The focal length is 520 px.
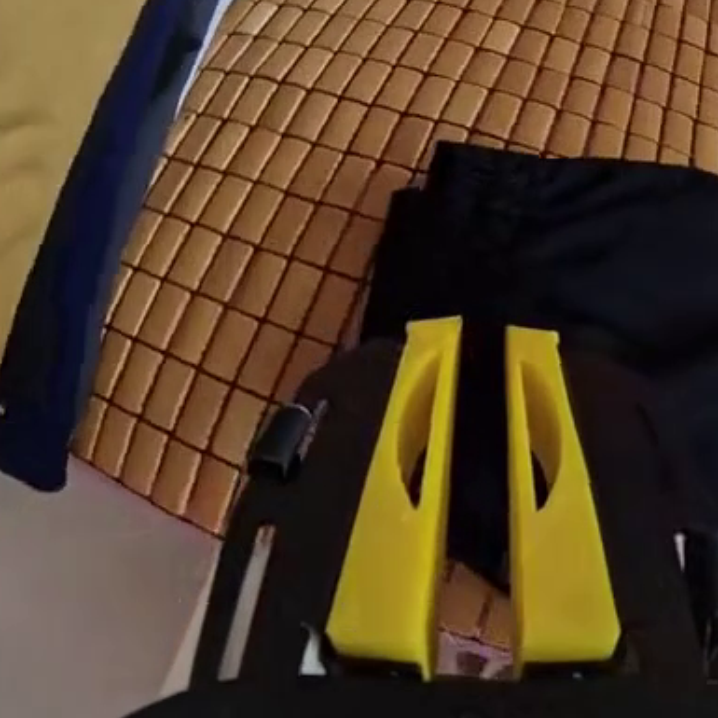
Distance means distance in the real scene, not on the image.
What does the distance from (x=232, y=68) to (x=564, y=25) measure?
0.267m

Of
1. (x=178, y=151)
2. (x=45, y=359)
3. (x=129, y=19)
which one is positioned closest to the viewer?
(x=129, y=19)

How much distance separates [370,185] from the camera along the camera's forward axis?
32.7 cm

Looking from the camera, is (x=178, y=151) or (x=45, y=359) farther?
(x=178, y=151)

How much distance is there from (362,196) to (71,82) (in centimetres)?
18.3

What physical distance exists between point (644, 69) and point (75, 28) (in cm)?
37.9

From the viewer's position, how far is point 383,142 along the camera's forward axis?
334 millimetres

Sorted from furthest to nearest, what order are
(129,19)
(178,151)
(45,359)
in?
(178,151) → (45,359) → (129,19)

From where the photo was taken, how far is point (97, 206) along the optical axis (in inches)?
11.48

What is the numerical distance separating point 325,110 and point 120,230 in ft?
0.527

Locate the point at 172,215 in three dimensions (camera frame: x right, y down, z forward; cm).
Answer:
(-13.0, -9.4, 34.5)

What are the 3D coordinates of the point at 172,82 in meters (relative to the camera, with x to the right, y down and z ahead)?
(-0.137, -0.183, 0.326)

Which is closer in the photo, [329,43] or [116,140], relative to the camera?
[116,140]

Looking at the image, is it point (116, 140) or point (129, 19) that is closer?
point (129, 19)

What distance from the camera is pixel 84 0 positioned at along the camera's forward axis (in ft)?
0.640

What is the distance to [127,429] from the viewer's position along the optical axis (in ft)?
1.034

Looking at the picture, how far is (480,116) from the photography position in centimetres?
32.9

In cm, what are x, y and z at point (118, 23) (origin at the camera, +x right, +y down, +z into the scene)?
(-12.8, -15.9, 21.8)

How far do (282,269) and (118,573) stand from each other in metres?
0.220

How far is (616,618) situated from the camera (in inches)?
2.34

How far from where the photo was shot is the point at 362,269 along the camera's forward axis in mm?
313

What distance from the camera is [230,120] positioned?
36.0 cm

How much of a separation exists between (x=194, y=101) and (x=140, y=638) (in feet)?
1.224
